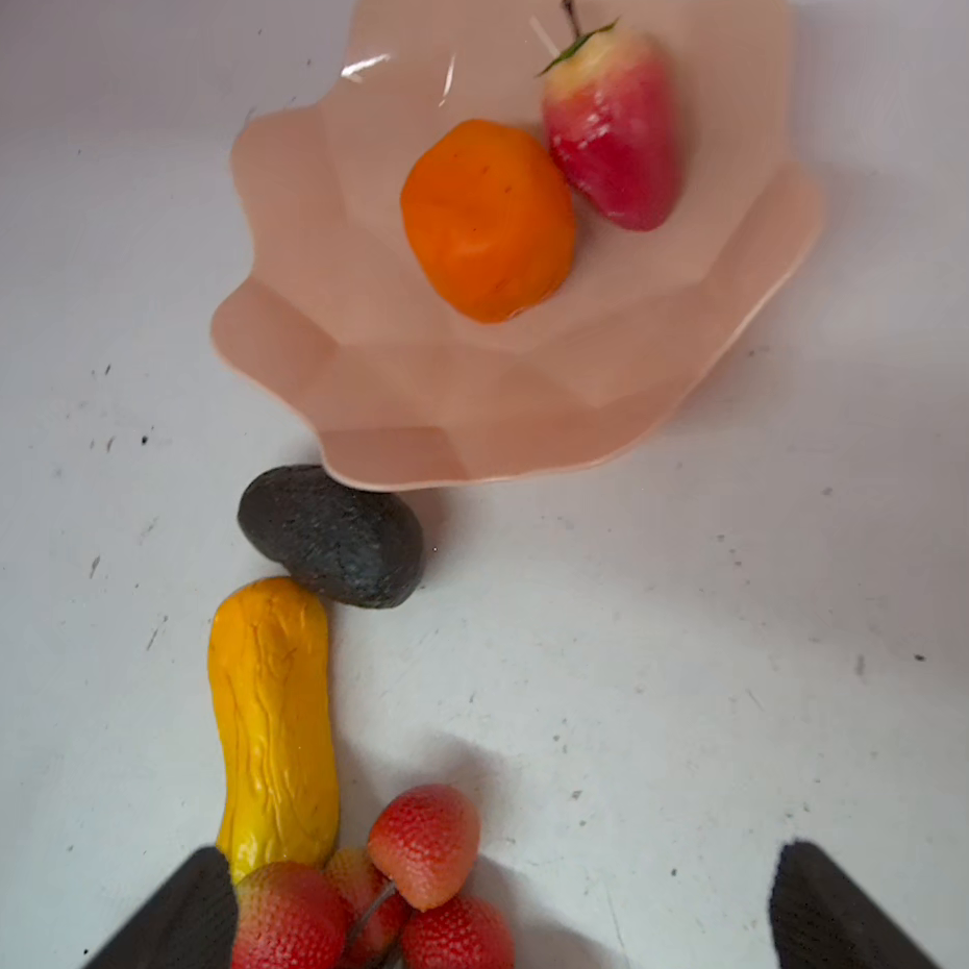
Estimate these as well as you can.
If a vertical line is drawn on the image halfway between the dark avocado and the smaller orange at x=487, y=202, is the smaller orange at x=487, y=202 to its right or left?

Right

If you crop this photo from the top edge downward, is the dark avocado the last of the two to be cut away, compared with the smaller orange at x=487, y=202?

Yes

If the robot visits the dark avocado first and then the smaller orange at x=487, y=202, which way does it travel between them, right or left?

Right

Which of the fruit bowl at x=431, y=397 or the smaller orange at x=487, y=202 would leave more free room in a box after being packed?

The smaller orange

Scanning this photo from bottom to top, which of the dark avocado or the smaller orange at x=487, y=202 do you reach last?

The smaller orange

